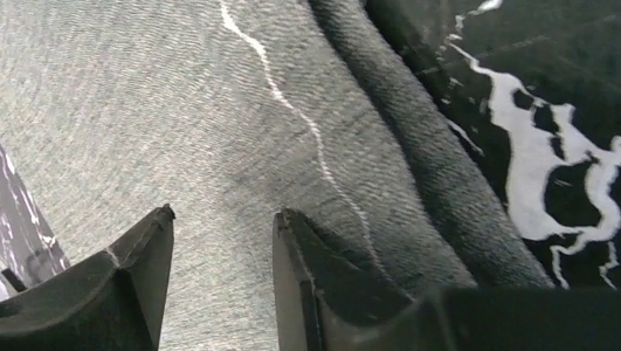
Range to the spot at (x=285, y=73)?
(A) 11.9 centimeters
(B) 5.8 centimeters
Answer:
A
Does the spot at (x=152, y=304) appear closer to the camera than the spot at (x=207, y=103) in this picture?
(A) Yes
(B) No
Answer:
A
how far away is the spot at (x=411, y=221) from the camera in this shot
(A) 11.5 centimeters
(B) 5.8 centimeters
(C) 2.9 centimeters
Answer:
A
How far back from the spot at (x=518, y=25) is the spot at (x=236, y=205) along the optical axis?
(A) 3.0 centimeters
(B) 4.7 centimeters
(C) 7.4 centimeters
(D) 11.6 centimeters
Answer:
C
Give the depth of the spot at (x=448, y=88) relative to the camera.
(A) 10.7 centimeters
(B) 5.7 centimeters
(C) 3.0 centimeters
(D) 1.6 centimeters
Answer:
A
